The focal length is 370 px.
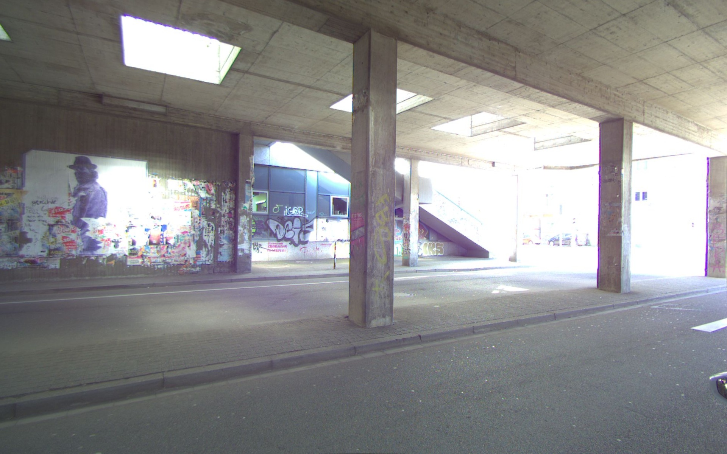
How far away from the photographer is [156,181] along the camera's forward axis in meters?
11.2

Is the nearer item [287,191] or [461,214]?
[287,191]

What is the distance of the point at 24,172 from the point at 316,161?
10406 mm

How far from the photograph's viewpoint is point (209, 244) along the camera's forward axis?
39.2 ft

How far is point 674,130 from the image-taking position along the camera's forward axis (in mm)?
10534

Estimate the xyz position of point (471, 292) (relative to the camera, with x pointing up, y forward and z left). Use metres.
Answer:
(-1.41, 8.70, -2.45)

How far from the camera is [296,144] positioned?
15.5 m

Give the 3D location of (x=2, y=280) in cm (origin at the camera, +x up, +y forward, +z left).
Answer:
(-122, 924, 901)

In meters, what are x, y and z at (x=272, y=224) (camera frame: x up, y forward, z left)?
(0.22, 16.51, 4.18)

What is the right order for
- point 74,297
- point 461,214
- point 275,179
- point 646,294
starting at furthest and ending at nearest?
point 461,214 → point 275,179 → point 646,294 → point 74,297

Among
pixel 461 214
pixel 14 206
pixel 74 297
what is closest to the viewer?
pixel 74 297

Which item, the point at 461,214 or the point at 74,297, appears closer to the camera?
the point at 74,297

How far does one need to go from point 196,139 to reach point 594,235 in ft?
38.5

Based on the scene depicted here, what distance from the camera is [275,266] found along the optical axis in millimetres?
13693

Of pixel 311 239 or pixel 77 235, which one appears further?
pixel 311 239

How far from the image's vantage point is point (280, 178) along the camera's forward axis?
16757 millimetres

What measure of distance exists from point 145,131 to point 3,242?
4391 millimetres

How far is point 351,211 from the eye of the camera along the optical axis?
218 inches

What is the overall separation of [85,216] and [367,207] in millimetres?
9295

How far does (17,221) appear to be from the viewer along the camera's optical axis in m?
9.56

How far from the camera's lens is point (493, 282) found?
10.8 meters

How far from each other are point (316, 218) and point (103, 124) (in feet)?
29.8

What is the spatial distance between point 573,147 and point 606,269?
8.01 meters
